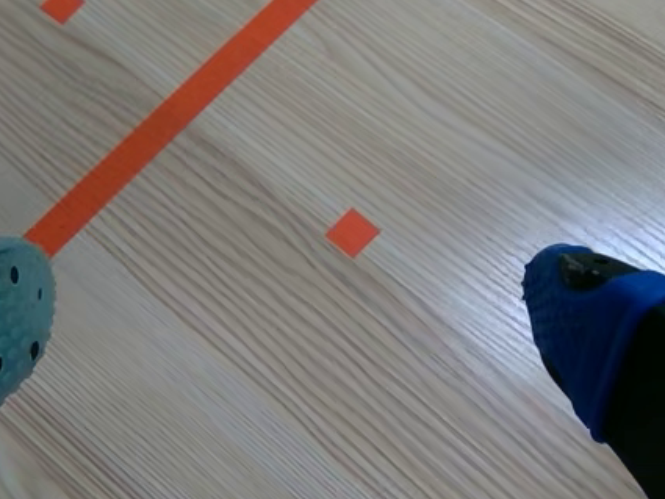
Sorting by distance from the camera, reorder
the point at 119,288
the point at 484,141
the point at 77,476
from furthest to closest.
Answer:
the point at 484,141 → the point at 119,288 → the point at 77,476

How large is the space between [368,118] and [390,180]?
38 millimetres

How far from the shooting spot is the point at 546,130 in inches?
12.70

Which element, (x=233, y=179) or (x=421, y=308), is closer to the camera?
(x=421, y=308)

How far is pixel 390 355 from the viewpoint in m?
0.288

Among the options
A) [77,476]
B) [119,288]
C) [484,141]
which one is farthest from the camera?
[484,141]

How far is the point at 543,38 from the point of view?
34.0 centimetres

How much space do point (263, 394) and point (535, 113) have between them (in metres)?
0.203

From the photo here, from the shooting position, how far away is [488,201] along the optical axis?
1.019 ft

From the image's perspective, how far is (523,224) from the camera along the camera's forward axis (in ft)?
1.006

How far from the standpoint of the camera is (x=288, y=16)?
0.347 m

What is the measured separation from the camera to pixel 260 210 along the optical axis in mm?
311

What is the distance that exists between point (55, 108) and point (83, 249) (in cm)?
8.4

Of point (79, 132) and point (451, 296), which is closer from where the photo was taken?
point (451, 296)

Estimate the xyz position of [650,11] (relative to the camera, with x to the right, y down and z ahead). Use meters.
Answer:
(0.183, -0.137, 0.345)

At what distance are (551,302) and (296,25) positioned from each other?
0.282 m

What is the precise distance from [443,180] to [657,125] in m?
0.122

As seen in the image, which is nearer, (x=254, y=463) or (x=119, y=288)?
(x=254, y=463)

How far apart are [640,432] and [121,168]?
28.7 centimetres

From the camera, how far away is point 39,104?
0.332 meters

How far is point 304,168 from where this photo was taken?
31.8 cm

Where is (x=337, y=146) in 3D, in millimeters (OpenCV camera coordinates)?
(3, -54, 322)

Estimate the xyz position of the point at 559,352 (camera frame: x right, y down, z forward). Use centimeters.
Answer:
(3.9, 1.8, 10.4)
